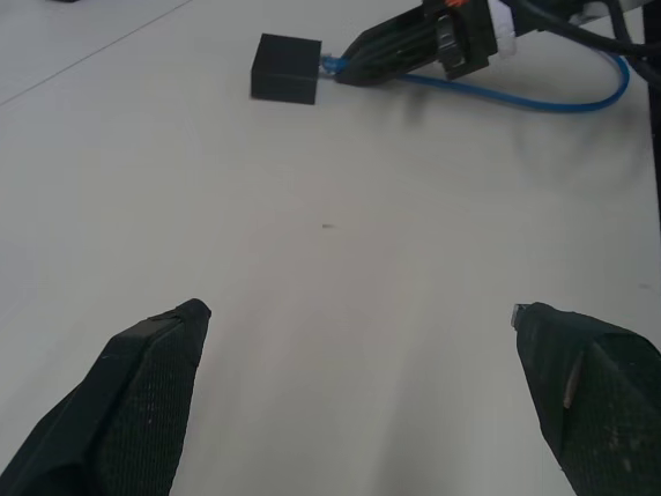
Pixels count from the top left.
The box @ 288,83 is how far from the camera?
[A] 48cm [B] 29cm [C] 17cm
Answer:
[B]
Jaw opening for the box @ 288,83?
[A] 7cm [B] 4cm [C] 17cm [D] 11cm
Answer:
[B]
